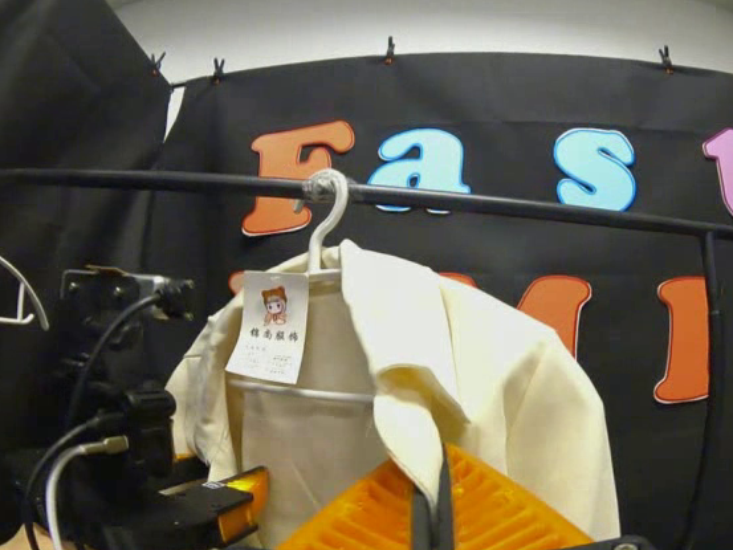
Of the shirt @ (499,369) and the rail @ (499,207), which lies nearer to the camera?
The shirt is nearer the lens.
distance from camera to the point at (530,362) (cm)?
The depth is 21.1cm.
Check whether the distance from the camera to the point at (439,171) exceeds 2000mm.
No
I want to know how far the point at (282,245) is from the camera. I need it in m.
Estimated at 1.067m.
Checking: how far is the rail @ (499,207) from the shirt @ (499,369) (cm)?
Looks like 21.0cm.
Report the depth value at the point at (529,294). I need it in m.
Roughly 0.856m from the viewpoint.
